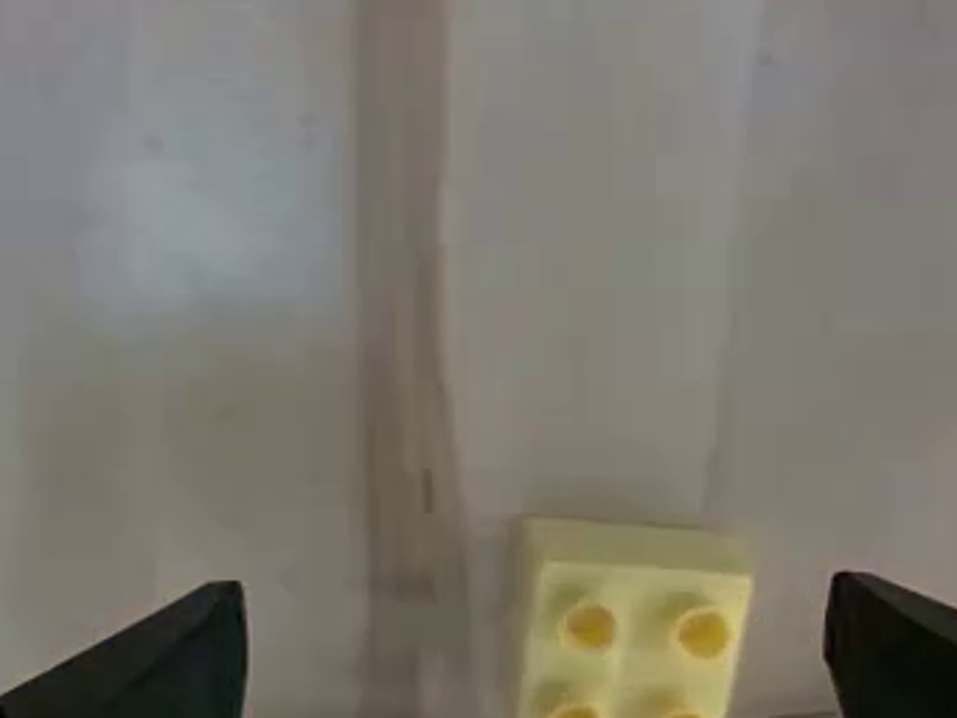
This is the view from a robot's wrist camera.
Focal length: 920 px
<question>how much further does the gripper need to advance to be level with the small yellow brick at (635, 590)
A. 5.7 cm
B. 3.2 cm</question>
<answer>B</answer>
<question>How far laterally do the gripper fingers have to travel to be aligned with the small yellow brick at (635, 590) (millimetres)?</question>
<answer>right: 15 mm</answer>
